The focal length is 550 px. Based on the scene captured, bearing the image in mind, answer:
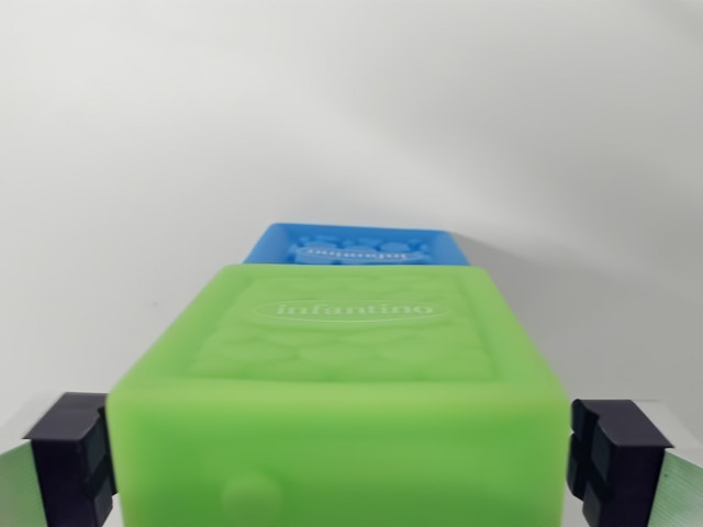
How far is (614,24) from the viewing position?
0.147 metres

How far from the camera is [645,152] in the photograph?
0.513ft

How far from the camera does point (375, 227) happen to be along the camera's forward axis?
16.2 centimetres

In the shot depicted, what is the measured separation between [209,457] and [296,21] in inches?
4.67

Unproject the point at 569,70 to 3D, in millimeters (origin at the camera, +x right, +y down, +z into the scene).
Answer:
(56, -52, 151)

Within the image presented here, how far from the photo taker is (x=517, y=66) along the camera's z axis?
15.0 cm

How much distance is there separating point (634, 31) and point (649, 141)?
0.029 metres

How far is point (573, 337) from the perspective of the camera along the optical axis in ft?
0.563

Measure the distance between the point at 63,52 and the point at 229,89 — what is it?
0.045m

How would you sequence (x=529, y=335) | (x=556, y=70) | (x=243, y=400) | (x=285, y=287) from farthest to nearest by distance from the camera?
(x=529, y=335) > (x=556, y=70) > (x=285, y=287) > (x=243, y=400)

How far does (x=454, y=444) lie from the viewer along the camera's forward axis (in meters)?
0.067

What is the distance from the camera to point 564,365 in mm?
174

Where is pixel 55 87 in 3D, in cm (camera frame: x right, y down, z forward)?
(-8.3, -4.8, 15.2)

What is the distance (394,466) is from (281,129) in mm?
110

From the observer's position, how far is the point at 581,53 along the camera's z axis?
14.9 centimetres

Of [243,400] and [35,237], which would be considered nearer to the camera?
[243,400]

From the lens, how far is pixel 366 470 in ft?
0.222

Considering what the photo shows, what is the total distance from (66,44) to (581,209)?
14.9 cm

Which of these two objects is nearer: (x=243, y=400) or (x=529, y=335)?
(x=243, y=400)

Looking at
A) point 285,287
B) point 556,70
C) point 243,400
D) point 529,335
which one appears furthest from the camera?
point 529,335

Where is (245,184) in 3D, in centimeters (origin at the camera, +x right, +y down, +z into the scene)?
(-3.3, -2.3, 15.9)

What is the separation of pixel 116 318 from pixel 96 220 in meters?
0.031
